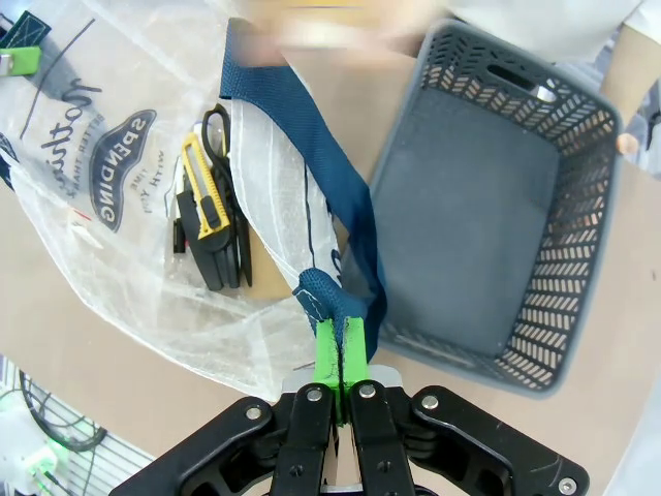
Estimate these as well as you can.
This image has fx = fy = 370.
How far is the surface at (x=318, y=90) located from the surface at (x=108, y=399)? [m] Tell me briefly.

The straight-line distance between the surface at (x=318, y=90) and the surface at (x=108, y=399) is 0.480 m.

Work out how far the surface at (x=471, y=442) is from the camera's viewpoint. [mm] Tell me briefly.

The camera is separated from the surface at (x=471, y=442) by 82 mm.

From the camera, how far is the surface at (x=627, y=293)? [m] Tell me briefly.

In this image, the depth of the surface at (x=627, y=293) is roughly 0.394 m.

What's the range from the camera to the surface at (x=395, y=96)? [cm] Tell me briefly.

From where the picture was taken, the surface at (x=395, y=96) is about 42.0 cm away.

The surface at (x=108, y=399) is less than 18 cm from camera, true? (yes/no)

no

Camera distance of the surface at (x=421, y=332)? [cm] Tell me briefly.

The z-distance from the camera to the surface at (x=421, y=332) is 40.3 cm.

